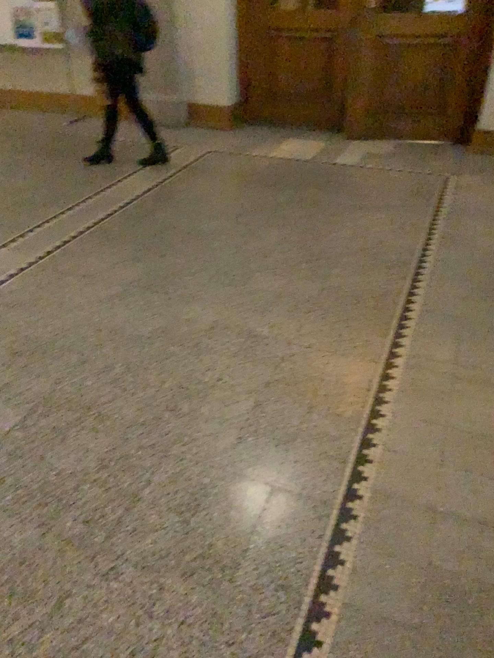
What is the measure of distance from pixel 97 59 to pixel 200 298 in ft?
8.03

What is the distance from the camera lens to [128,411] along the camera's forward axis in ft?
6.95

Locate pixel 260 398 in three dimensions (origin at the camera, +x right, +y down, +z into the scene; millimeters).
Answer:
(56, 306, 2178)

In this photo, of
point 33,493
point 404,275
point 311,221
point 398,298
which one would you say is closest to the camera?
point 33,493

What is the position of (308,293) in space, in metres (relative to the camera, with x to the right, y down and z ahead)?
(0.33, -0.15, 2.89)

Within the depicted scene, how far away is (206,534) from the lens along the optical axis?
1.65 m

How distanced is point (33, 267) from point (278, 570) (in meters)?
2.32

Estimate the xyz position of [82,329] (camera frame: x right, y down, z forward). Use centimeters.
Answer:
(-78, 3, 260)

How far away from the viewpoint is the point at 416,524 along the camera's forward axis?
1671 mm

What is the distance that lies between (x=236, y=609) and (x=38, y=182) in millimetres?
3869

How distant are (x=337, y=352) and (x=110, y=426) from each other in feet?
3.38

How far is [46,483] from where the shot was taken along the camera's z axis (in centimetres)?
182

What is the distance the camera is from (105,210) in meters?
3.89

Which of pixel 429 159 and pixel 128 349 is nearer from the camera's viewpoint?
pixel 128 349

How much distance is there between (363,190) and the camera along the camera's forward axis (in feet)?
13.8

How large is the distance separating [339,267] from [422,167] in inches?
84.1

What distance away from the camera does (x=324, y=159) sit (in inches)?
193

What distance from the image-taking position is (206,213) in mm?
3854

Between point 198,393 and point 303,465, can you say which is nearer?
point 303,465

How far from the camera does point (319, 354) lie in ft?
7.95

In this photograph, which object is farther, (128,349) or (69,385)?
(128,349)

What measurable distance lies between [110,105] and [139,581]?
3.86m

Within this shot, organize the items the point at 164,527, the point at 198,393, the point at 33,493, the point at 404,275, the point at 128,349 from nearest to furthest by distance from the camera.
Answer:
the point at 164,527 → the point at 33,493 → the point at 198,393 → the point at 128,349 → the point at 404,275
